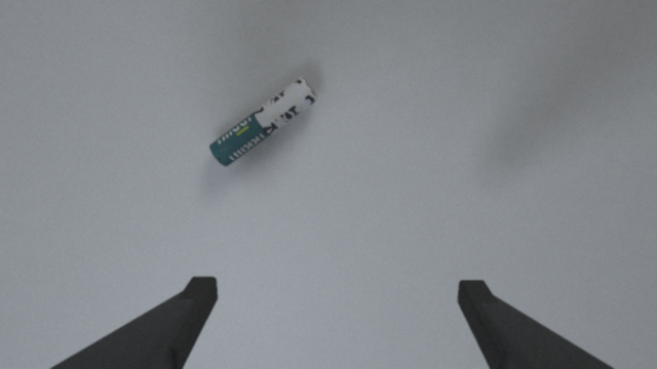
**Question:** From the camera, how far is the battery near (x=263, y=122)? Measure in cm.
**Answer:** 16.1 centimetres

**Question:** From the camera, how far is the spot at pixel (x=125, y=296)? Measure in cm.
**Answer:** 19.1 centimetres

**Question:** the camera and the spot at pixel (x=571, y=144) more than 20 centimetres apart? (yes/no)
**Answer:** No

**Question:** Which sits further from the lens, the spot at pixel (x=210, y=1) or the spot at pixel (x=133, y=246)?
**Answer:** The spot at pixel (x=133, y=246)

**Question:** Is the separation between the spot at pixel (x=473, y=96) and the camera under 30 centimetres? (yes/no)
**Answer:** Yes

